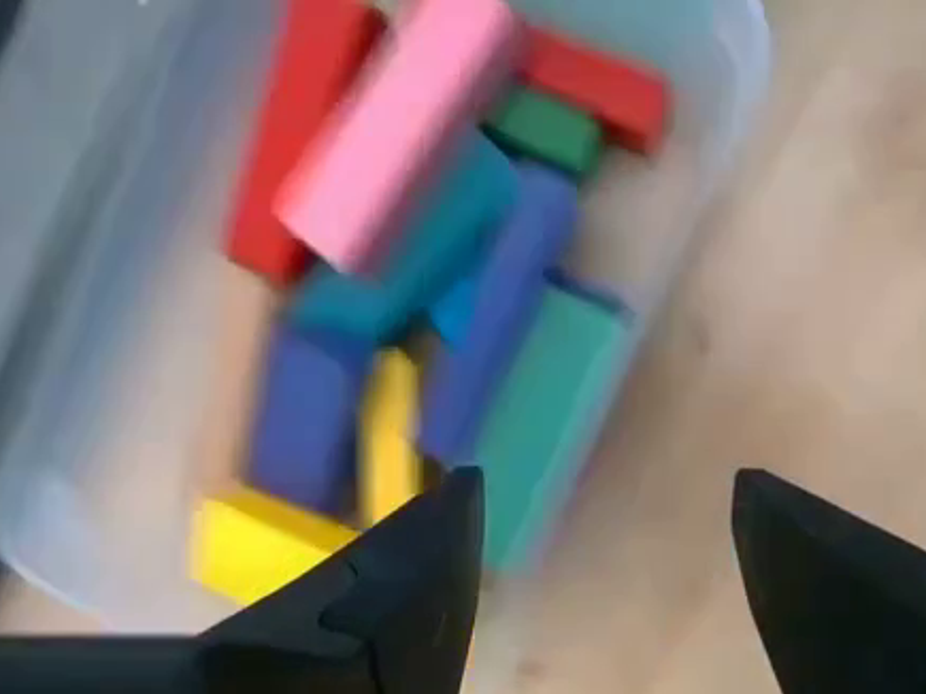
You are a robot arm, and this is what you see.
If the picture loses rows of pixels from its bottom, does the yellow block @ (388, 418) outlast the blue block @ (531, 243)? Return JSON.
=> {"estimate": "no"}
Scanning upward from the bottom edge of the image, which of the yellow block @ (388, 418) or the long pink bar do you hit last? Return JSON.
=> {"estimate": "the long pink bar"}
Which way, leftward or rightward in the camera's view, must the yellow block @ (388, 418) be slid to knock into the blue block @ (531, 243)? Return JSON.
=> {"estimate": "rightward"}
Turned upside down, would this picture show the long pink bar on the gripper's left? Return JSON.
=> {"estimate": "no"}
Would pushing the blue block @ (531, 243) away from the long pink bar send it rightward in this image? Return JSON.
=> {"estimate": "yes"}
